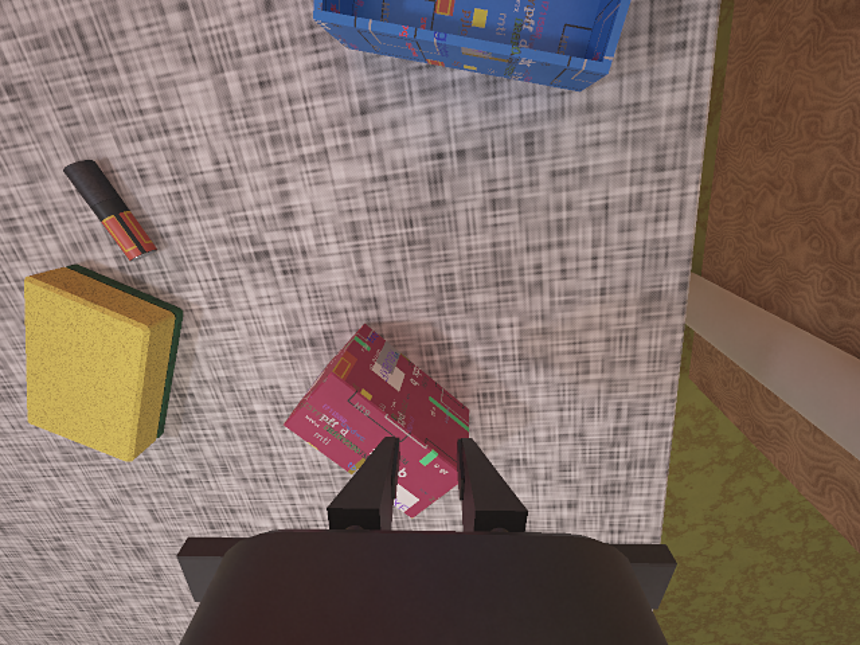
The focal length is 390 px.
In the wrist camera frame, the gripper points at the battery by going up.
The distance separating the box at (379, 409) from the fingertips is 3.9 cm.
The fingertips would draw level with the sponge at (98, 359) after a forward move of 7.4 cm.
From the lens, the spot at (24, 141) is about 20.0 cm away.
